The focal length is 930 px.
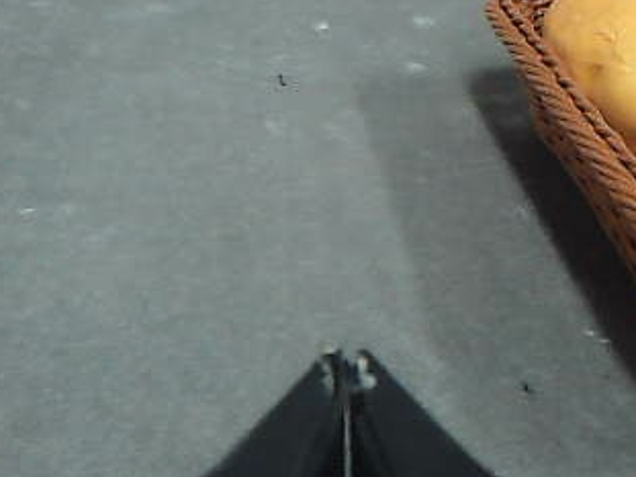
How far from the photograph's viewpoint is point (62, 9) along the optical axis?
0.593 meters

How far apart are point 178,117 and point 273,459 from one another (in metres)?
0.384

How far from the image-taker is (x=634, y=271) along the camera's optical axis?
0.326 m

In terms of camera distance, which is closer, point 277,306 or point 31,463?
point 31,463

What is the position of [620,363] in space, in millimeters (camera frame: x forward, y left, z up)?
(316, -103, -42)

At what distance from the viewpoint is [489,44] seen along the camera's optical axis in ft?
1.794

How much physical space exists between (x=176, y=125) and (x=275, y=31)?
133 mm

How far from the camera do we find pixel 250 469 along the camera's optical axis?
0.096 meters

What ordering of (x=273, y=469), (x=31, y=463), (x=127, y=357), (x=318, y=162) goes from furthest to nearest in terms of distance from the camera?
(x=318, y=162) → (x=127, y=357) → (x=31, y=463) → (x=273, y=469)

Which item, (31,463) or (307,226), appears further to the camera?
(307,226)

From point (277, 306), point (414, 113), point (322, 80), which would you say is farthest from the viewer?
point (322, 80)

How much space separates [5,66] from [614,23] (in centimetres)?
32.7

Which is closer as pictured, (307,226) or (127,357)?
(127,357)

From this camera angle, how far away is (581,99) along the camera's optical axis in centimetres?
34.3

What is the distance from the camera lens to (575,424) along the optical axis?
11.56 inches

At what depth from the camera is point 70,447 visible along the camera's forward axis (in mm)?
286

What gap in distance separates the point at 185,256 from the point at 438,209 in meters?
0.110

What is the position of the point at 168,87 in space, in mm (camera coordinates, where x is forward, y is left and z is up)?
(497, 80, 81)

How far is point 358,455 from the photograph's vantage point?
0.356ft

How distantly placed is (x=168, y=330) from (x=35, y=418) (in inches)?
2.15

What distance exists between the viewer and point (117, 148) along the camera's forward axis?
44.0 cm

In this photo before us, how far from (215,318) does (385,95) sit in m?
0.198

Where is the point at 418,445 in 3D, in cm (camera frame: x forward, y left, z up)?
(10.1, -1.1, -2.2)
